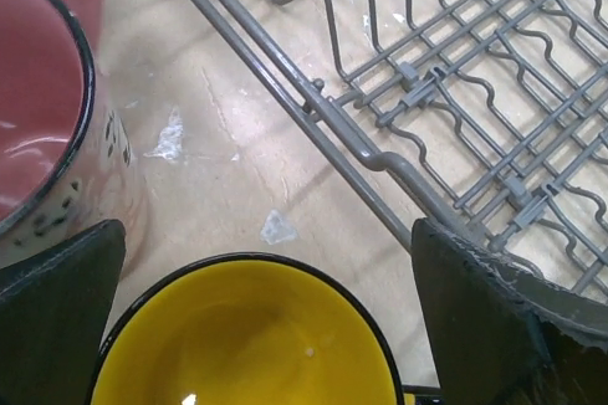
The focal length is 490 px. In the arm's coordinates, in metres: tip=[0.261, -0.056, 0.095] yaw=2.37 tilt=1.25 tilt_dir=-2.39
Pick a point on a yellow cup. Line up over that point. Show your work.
Yellow cup: at (246, 349)
Going straight down, the gripper lands at: (252, 277)
Gap right in the image: about -0.003 m
Gap up in the image: about -0.032 m
Image right, in the arm's axes = (cos(yaw), sin(yaw)) = (cos(2.37), sin(2.37)) = (-0.717, 0.697)
Image up, in the arm's axes = (-sin(yaw), cos(yaw)) = (-0.697, -0.717)
Move = gap right * image right + gap up * image up = -0.003 * (-0.717, 0.697) + (-0.032) * (-0.697, -0.717) = (0.024, 0.021) m
Goal = tip + move = (0.261, -0.056) + (0.024, 0.021) = (0.285, -0.035) m
Distance to move = sqrt(0.024^2 + 0.021^2) = 0.032 m
Lined up to begin with (within 0.02 m)? 0.032 >= 0.02, so no
